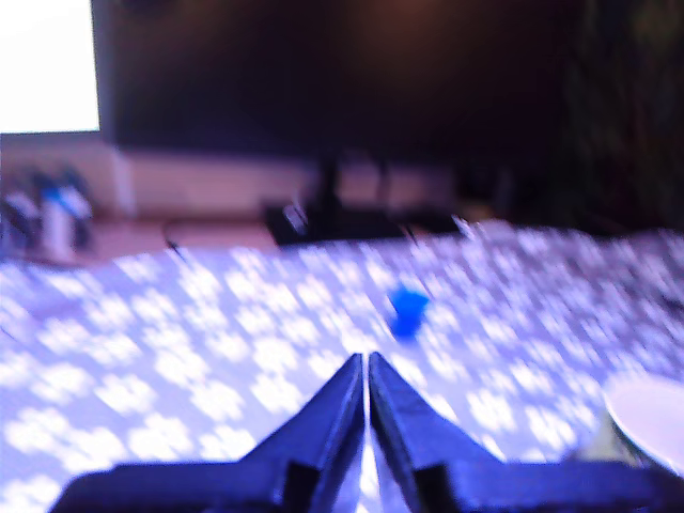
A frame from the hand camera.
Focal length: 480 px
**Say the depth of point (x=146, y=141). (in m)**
Roughly 0.498 metres

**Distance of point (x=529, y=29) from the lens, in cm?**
Roughly 56.4 centimetres

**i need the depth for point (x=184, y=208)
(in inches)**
Roughly 26.1 inches

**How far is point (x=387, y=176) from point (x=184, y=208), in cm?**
Roughly 30.4 centimetres

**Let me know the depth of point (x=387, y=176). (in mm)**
Roughly 747 millimetres

